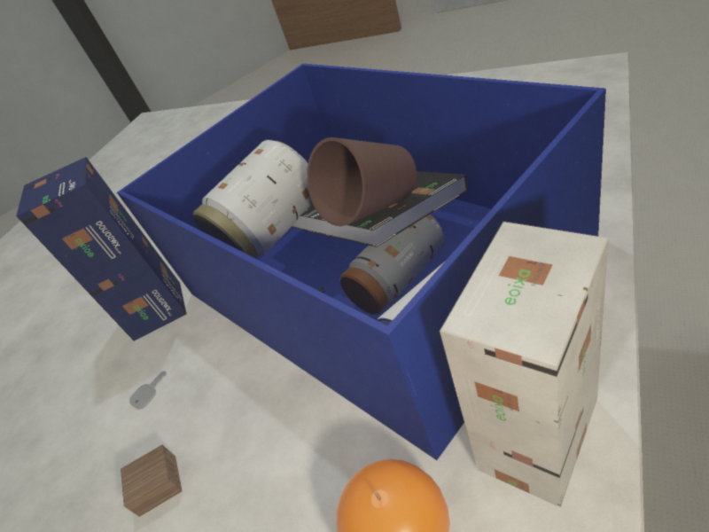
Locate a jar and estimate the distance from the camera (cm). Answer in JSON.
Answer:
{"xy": [392, 265], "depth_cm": 51.7}

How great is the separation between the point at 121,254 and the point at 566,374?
480 mm

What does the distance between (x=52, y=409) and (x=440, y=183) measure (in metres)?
0.518

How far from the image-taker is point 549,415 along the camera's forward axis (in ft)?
0.929

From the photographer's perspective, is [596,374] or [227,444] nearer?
[596,374]

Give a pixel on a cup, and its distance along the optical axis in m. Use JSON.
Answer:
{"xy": [345, 183], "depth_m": 0.526}

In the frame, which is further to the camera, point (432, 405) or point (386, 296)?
point (386, 296)

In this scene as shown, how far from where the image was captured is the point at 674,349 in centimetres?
117.5

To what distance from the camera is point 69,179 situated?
524mm

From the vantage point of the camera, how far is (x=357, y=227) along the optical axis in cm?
49.8

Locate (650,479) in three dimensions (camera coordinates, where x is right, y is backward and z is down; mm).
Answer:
(589, -1000, 424)

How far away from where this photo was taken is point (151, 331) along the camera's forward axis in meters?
0.634

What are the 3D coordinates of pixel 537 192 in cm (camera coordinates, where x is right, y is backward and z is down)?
(14.3, -39.4, -5.7)

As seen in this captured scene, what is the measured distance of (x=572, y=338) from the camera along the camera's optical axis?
0.267m

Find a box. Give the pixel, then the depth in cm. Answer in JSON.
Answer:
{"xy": [102, 247], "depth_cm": 55.0}

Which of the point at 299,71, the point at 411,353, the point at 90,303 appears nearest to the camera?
the point at 411,353

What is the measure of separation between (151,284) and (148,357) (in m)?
0.089

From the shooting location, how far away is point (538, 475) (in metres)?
0.347

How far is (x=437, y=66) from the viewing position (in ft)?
8.640

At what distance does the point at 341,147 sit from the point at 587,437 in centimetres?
33.3

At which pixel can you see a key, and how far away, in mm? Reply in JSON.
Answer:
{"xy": [145, 393], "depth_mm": 560}
